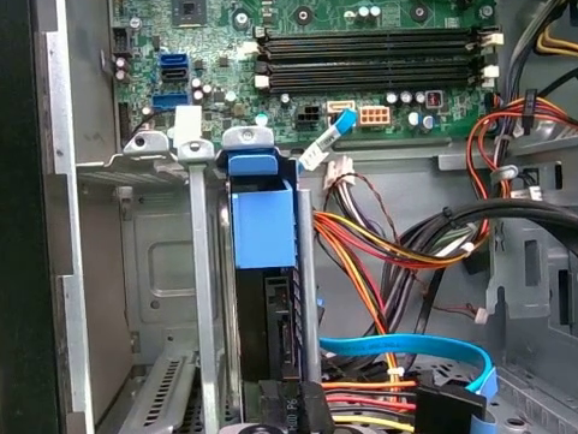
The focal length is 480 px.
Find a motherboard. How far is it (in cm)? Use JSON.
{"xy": [279, 27], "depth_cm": 29.8}
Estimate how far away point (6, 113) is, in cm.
14.1
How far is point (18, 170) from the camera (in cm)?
14.2
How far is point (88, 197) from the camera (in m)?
0.241
